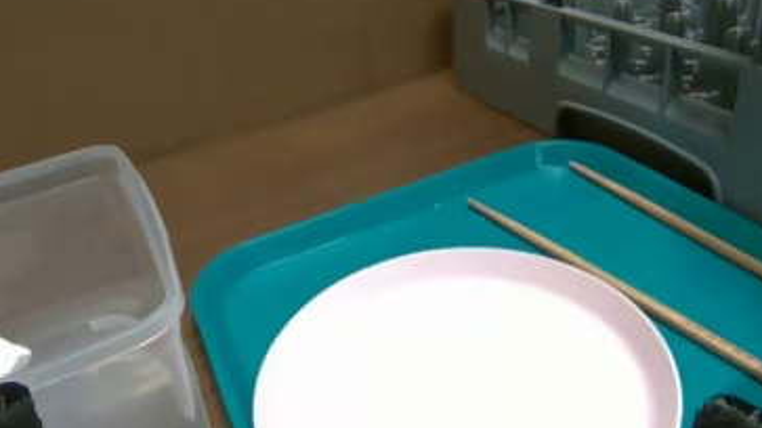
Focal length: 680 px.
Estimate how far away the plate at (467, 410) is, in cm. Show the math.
True size ≈ 18.2 cm
Opposite edges: (255, 401), (681, 401)
Size in pixels = 681 - 255 = 426 px
Depth = focal length * true size / size in pixels = 680 * 18.2 / 426 = 29.1 cm
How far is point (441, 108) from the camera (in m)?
0.62
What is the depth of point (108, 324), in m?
0.39
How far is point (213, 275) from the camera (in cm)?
41.4
